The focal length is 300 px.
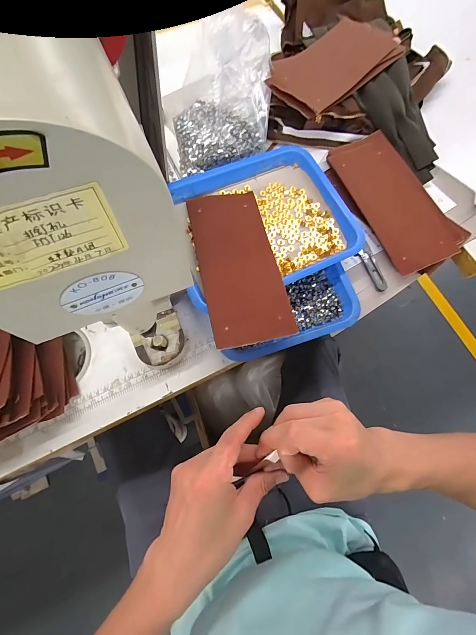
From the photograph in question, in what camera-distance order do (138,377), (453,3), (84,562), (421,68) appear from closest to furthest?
(138,377) < (421,68) < (453,3) < (84,562)

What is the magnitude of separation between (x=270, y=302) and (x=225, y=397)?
56.7cm

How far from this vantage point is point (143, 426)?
0.600 m

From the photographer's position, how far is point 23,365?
0.388 meters

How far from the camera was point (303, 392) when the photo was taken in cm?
64.1

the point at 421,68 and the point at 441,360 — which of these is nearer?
the point at 421,68

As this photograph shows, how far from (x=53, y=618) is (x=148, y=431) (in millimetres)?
1599

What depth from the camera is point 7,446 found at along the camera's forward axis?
40.1 cm

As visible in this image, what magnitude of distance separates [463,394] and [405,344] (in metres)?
0.267

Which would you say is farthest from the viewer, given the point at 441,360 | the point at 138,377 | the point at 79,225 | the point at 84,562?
the point at 84,562

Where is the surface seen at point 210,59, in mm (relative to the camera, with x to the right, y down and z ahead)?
(-40, -378, 443)

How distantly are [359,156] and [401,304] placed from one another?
2.975 ft

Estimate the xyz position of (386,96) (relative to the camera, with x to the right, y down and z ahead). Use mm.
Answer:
(266, -397, 543)

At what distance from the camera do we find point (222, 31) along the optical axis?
16.90 inches

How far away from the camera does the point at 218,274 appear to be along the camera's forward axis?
0.441 m

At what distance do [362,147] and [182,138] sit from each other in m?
0.319

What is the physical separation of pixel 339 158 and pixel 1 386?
0.618 m

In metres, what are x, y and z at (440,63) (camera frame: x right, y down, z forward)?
(0.390, -0.488, 0.582)

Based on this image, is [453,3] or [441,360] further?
[441,360]

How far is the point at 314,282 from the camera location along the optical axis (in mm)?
485

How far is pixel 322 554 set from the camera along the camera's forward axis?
0.419m

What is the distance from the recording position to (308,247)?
0.476 meters

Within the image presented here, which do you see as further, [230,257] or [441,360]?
[441,360]
